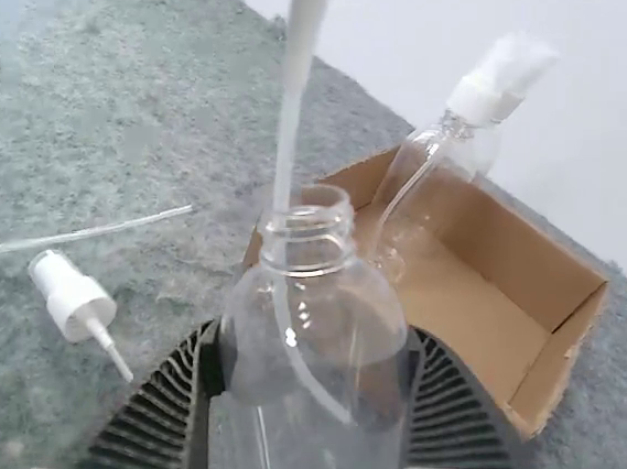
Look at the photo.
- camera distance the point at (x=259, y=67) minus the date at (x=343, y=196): Date not visible.
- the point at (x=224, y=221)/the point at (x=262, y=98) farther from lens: The point at (x=262, y=98).
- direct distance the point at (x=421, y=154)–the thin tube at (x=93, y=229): 182 mm.
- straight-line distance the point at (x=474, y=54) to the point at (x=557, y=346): 273 mm.
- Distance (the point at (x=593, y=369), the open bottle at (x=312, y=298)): 268 mm.
